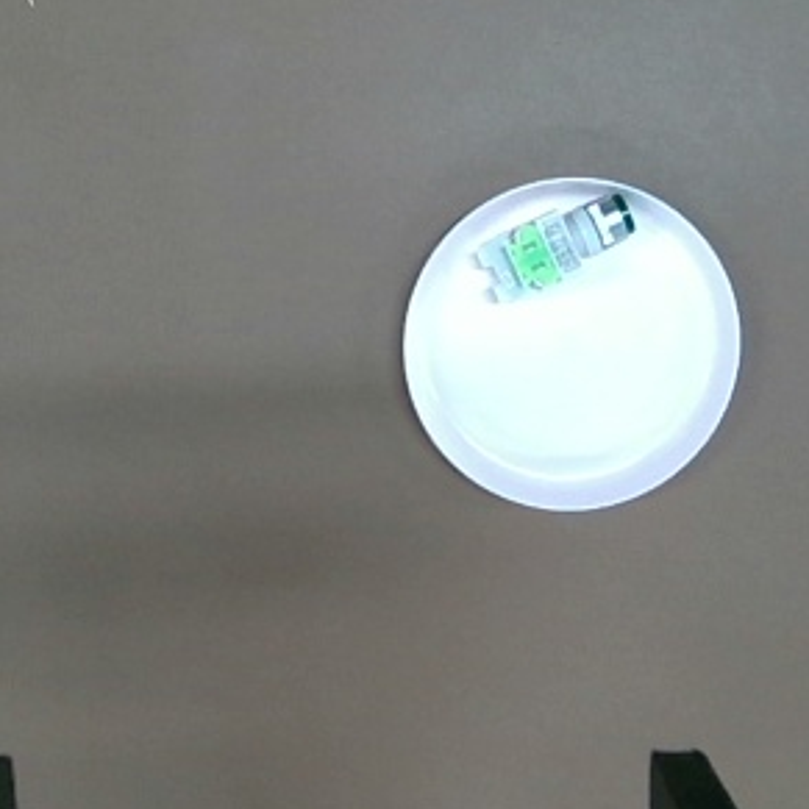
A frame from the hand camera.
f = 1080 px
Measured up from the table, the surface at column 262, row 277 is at 0cm.
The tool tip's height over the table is 45cm.
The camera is 61cm above the table.
